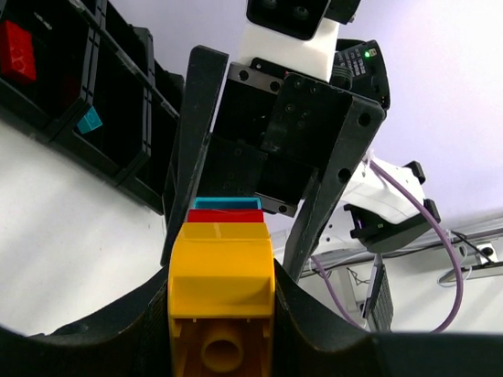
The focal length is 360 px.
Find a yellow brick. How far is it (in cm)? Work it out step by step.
Location: (222, 309)
Edges: (167, 309), (273, 309)
Span in the image = 273 - 167 = 106 px
True span ≈ 3.0 cm
Depth = focal length · true span / span in the image = 360 · 3.0 / 106 = 10.2 cm
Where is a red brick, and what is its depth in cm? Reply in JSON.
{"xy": [16, 48], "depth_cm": 41.8}
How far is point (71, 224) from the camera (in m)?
0.464
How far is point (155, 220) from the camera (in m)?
0.660
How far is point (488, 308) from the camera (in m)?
1.130
